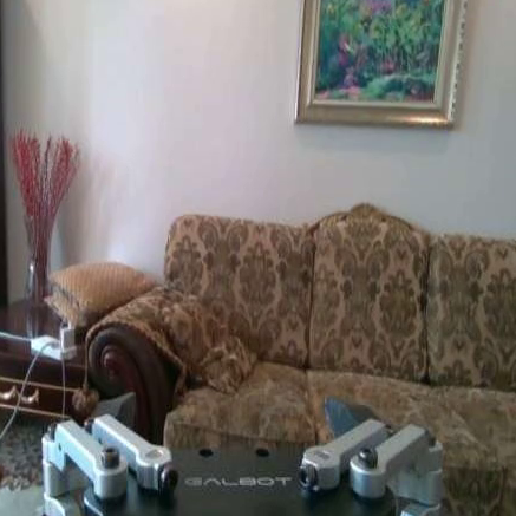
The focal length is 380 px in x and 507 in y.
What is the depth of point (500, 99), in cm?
191.7
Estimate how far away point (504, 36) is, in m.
1.891
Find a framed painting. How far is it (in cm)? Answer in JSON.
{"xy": [381, 49], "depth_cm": 198.6}
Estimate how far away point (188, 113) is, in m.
2.196
